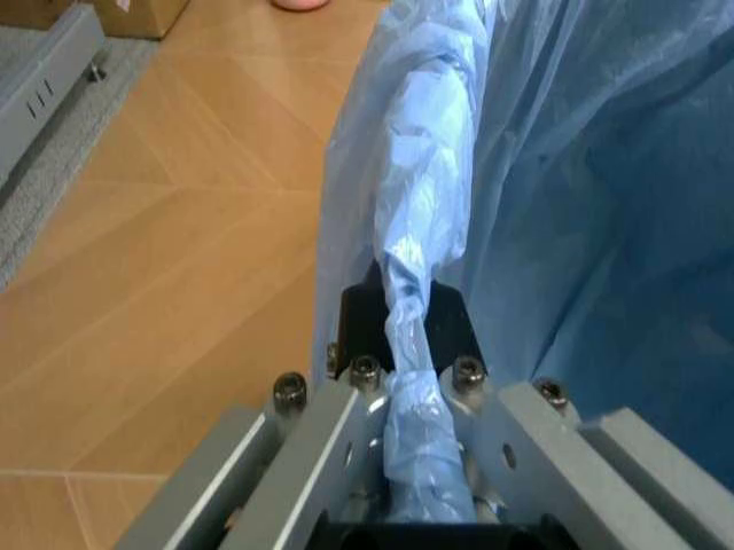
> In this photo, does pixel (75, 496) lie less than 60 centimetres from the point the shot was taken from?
yes
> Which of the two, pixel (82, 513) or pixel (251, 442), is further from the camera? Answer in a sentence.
I'd go with pixel (82, 513).
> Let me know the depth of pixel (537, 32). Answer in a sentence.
That's 16.2 centimetres.
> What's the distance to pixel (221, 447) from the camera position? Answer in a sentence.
It's about 7.9 centimetres away.
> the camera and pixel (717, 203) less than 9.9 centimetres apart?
no
